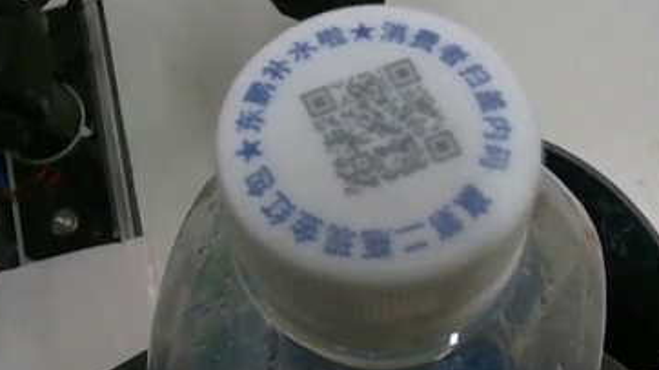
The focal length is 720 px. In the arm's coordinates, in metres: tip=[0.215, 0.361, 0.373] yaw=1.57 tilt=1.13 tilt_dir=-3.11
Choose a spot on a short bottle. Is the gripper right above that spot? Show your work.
Short bottle: pixel (379, 336)
Where the gripper would land: (379, 336)
Offset right in the picture ≈ 0.007 m
Offset up in the picture ≈ -0.010 m
Picture right, in the arm's axes = (cos(yaw), sin(yaw)) = (cos(1.57), sin(1.57)) = (0.001, 1.000)
Picture up, in the arm's axes = (-sin(yaw), cos(yaw)) = (-1.000, 0.001)
Move = offset right · picture right + offset up · picture up = 0.007 · (0.001, 1.000) + (-0.010) · (-1.000, 0.001) = (0.010, 0.007) m
New position = tip + move = (0.215, 0.361) + (0.010, 0.007) = (0.225, 0.368) m
Length of the move = √(0.010² + 0.007²) = 0.012 m
Lined up (within 0.02 m)? 0.012 < 0.02, so yes
